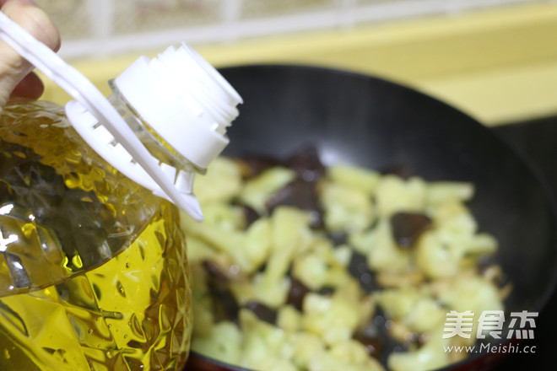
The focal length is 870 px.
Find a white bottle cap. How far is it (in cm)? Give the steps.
Location: (182, 101)
Edge pixels: (138, 59), (226, 143)
Size in the image = √((226 − 138)² + (143 − 59)²) = 122 px
Real size ≈ 4.6 cm
Depth = focal length × real size / size in the image = 870 × 4.6 / 122 = 32.8 cm
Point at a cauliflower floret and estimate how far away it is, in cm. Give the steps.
Location: (333, 313)
Edge pixels: (305, 330), (360, 297)
Size in the image = √((360 − 305)² + (330 − 297)²) = 64 px
Real size ≈ 3.5 cm
Depth = focal length × real size / size in the image = 870 × 3.5 / 64 = 47.6 cm
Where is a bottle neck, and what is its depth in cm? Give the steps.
Location: (149, 134)
Edge pixels: (108, 81), (202, 173)
Size in the image = √((202 − 108)² + (173 − 81)²) = 132 px
Real size ≈ 5.1 cm
Depth = focal length × real size / size in the image = 870 × 5.1 / 132 = 33.6 cm
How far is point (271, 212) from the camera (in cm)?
54.5
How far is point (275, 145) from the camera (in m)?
0.596
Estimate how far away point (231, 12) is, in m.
0.601
